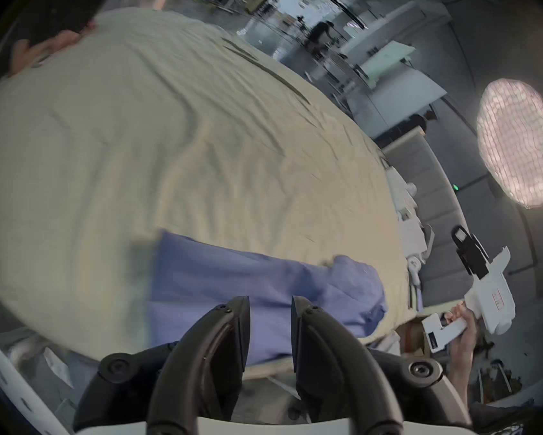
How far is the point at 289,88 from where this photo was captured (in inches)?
23.34

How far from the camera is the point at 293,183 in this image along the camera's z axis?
0.366m

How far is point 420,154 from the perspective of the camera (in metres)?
0.926

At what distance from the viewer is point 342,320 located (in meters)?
0.256

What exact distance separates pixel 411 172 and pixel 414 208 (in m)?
0.265

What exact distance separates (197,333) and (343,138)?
2.675ft

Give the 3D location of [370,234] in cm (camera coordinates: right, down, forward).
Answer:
(30.4, 5.3, 50.7)

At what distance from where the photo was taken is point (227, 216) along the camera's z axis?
250 mm

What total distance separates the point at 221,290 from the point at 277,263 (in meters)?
0.078

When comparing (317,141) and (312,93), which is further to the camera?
(312,93)

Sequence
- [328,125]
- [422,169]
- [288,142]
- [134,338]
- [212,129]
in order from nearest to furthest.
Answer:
[134,338] → [212,129] → [288,142] → [328,125] → [422,169]

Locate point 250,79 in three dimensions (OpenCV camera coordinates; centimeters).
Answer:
(-6.6, -41.5, 44.7)

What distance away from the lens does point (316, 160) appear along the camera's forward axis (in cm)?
46.3

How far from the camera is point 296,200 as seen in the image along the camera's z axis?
1.148ft

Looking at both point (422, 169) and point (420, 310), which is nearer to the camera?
point (420, 310)

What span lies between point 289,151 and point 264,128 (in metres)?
0.078

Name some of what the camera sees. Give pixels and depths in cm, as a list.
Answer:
- blue shirt (260, 292): 20.9 cm

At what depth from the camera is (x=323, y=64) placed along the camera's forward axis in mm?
2471
